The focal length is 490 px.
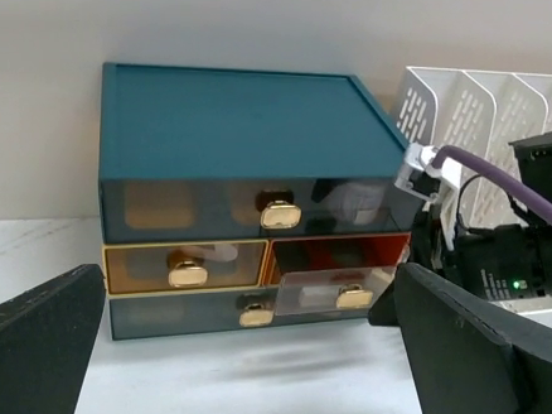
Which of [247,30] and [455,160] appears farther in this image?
[247,30]

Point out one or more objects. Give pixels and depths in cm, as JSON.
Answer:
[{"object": "box", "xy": [235, 131], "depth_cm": 50.9}]

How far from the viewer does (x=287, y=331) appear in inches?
24.03

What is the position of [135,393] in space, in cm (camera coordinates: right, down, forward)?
(-14.9, 19.7, 51.2)

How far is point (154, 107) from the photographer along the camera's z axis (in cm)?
51.7

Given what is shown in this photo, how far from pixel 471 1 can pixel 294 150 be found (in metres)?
0.336

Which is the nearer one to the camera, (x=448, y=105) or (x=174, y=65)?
(x=174, y=65)

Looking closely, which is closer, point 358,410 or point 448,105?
point 358,410

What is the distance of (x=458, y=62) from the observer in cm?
68.9

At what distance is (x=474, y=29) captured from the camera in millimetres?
664

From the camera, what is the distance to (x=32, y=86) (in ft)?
1.855

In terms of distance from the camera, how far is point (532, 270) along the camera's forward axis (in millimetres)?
361

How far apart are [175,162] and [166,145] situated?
28 millimetres

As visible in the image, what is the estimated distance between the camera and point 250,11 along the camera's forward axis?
576 millimetres

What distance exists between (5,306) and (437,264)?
13.24 inches

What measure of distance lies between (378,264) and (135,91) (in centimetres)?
33.3

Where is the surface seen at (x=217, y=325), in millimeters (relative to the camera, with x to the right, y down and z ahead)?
(-69, 139, 575)

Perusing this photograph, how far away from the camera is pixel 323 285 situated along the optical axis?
52.3 cm
